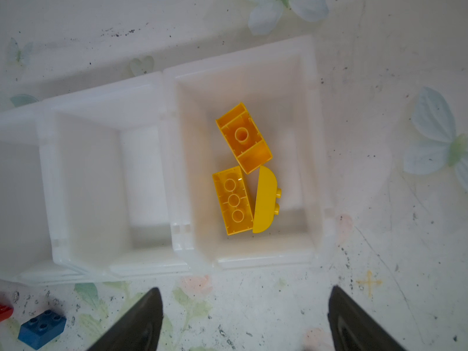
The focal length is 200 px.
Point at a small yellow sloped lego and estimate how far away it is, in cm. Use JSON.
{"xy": [268, 192], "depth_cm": 19.4}
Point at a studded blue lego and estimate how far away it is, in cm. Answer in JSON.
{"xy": [44, 327], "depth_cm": 25.9}
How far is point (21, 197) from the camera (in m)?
0.243
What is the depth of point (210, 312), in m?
0.244
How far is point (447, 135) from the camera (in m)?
0.201
